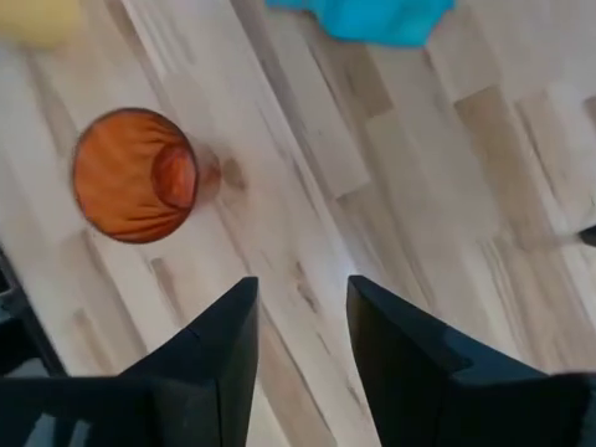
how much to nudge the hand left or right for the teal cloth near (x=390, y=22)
right: 8.8 centimeters
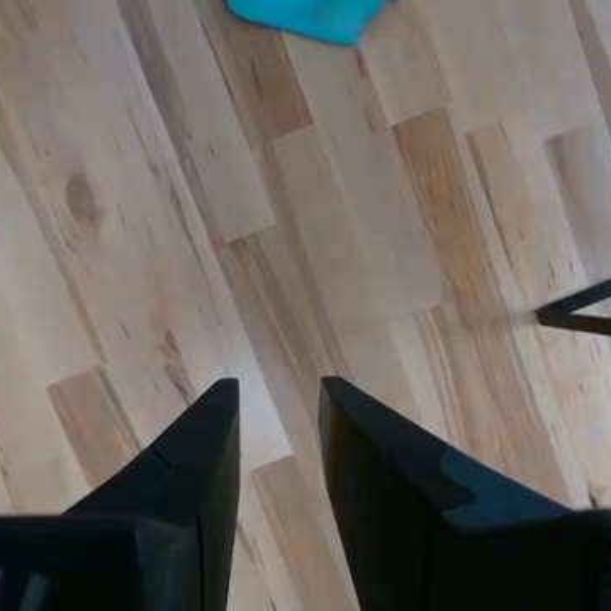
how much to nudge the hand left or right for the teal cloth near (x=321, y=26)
right: 4.3 centimeters
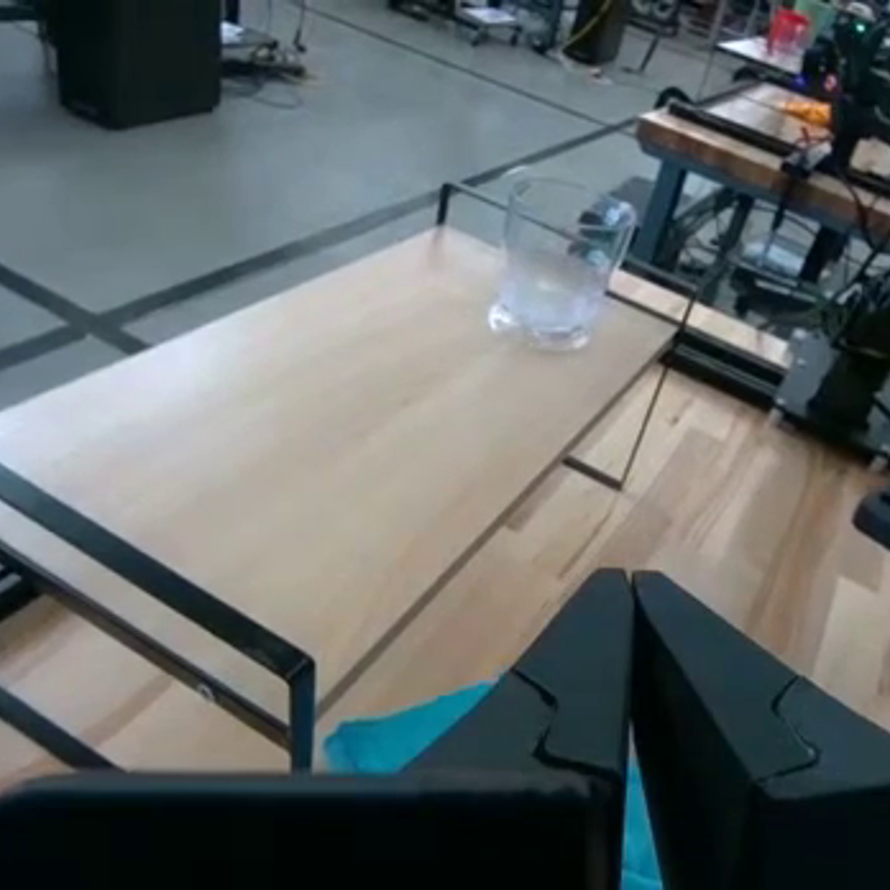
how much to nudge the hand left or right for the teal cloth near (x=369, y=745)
left: 10.7 centimeters
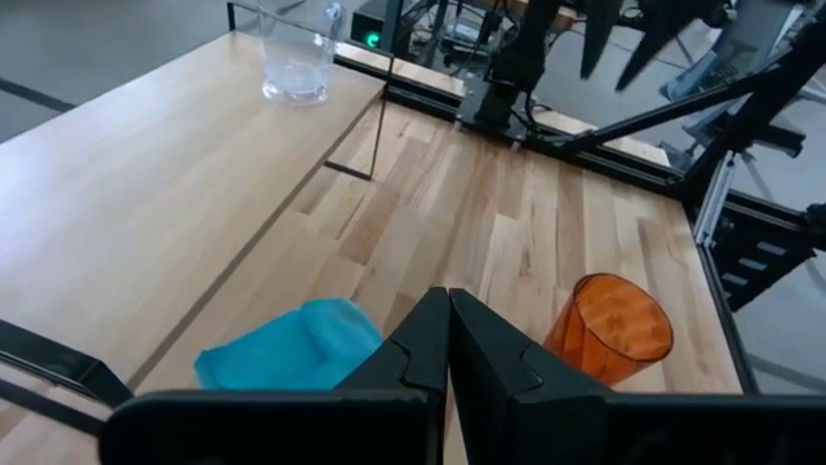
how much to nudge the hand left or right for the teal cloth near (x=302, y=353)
left: 11.0 centimeters
